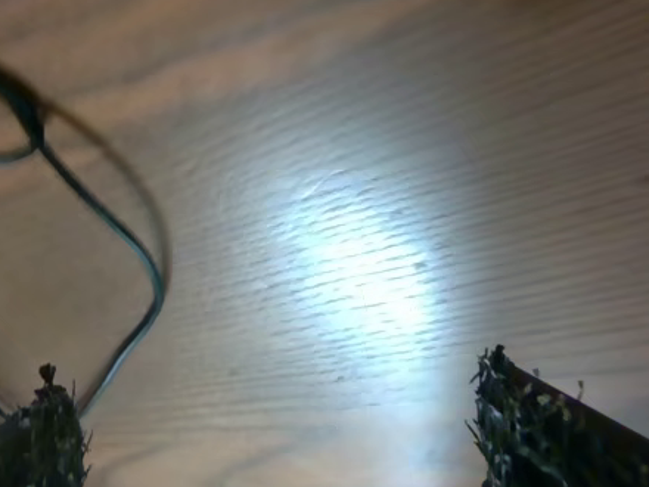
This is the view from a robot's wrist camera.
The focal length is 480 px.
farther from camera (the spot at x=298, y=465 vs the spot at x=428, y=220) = spot at x=298, y=465
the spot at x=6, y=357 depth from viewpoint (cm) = 26.3
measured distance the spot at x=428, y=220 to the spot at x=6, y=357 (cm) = 25.2
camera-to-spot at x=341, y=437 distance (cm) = 26.7
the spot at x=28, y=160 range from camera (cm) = 19.2
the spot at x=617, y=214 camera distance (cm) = 18.4
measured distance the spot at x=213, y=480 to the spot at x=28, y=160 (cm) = 22.9
